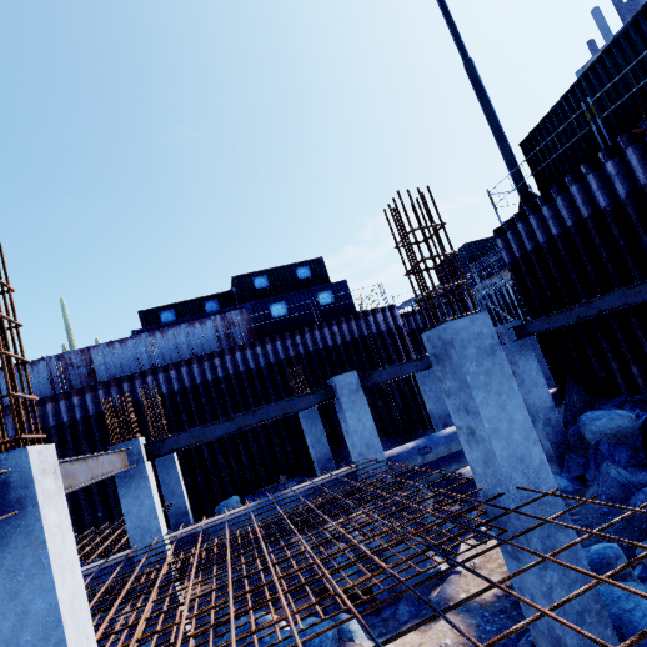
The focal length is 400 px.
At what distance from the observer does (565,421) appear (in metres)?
12.3

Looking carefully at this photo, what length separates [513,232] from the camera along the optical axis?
13.1 meters

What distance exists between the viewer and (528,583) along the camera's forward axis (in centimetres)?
447

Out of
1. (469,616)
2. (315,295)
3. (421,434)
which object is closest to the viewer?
(469,616)

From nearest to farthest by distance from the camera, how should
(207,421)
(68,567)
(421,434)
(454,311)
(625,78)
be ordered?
(68,567), (454,311), (625,78), (207,421), (421,434)

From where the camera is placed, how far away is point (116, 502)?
15.9 metres

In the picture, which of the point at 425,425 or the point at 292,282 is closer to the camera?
the point at 425,425

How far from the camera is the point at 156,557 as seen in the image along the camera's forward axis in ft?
24.9

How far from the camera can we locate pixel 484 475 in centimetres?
477

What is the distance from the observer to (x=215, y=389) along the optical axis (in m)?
18.0

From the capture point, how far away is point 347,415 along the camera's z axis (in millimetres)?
9277

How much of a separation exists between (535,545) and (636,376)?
27.7 feet

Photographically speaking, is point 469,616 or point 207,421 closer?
point 469,616

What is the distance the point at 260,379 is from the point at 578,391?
12.5 metres

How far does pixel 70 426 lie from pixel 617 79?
21533mm

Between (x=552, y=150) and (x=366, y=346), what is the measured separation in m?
11.1

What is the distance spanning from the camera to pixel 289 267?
25762 millimetres

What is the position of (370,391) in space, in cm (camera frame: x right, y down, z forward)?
(230, 345, 1986)

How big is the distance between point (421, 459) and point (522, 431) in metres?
7.42

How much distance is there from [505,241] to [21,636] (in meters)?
14.4

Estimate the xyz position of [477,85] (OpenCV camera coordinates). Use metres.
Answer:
(5.15, -7.95, 13.92)

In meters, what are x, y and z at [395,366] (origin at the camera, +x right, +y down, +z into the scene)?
(1.81, 1.13, 10.19)

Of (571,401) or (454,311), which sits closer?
(454,311)
